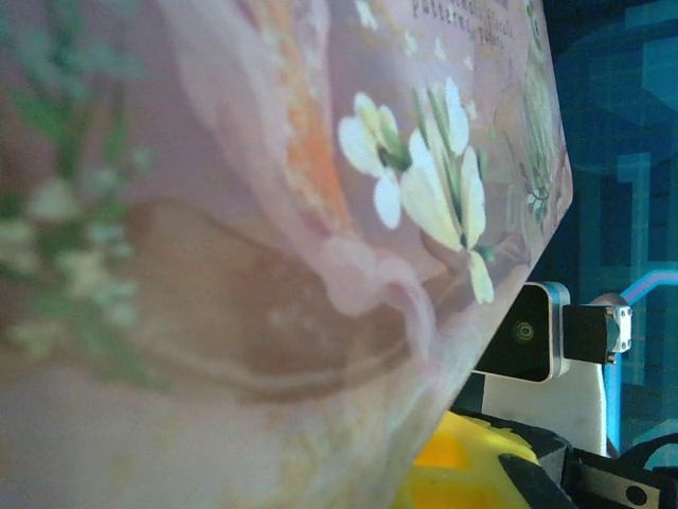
Of point (636, 256) and point (601, 413), the shallower in depth is point (601, 413).
Comparing point (591, 94) and point (496, 420), the smaller distance from the camera belongs to point (496, 420).
The depth at point (636, 36) is 491 mm.
Point (535, 318) has a depth from the camera of 170 mm.
